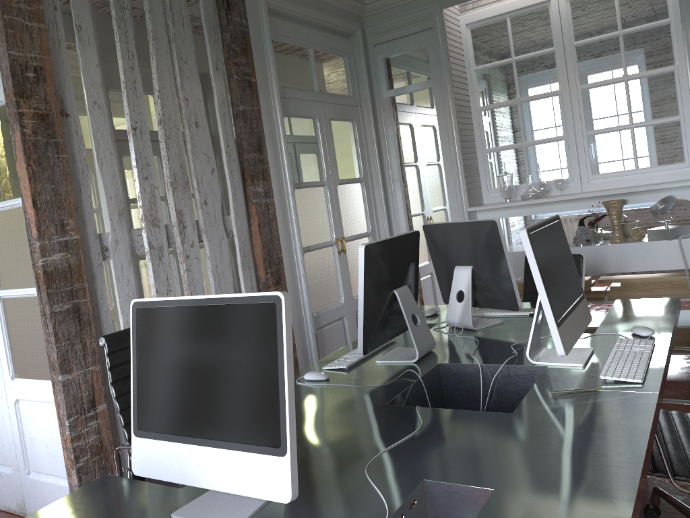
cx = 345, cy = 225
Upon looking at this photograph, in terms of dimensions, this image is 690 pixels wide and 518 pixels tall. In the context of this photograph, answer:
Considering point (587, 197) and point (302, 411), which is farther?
point (587, 197)

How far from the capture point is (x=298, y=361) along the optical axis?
11.7ft

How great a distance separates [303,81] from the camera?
3998 mm

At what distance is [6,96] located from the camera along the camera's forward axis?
228 cm

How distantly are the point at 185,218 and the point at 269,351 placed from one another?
6.16 ft

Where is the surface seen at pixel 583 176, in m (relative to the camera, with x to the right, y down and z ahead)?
(1.70, -0.35, 4.26)

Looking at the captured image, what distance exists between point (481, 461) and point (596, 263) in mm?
2916

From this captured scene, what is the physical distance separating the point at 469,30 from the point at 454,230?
2.44 m

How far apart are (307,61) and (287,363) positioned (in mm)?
3186

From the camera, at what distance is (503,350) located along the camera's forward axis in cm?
228

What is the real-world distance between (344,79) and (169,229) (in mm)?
2095

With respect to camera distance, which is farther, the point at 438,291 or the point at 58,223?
the point at 438,291

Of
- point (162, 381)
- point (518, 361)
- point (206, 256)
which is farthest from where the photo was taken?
point (206, 256)

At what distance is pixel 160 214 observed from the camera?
2.84m

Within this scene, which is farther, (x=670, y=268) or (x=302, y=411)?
(x=670, y=268)

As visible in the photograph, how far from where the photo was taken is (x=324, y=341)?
3.89m

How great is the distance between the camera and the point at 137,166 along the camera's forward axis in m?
2.75

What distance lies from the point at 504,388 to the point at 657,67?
9.51 feet

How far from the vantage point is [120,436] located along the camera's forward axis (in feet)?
8.32

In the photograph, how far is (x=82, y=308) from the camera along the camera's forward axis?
2.40 metres

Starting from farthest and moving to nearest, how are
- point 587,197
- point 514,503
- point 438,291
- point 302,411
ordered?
point 438,291 → point 587,197 → point 302,411 → point 514,503

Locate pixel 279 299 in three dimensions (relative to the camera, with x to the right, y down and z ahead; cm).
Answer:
(-13, 15, 122)

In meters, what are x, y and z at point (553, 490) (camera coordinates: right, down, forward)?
(0.43, 0.54, 1.23)
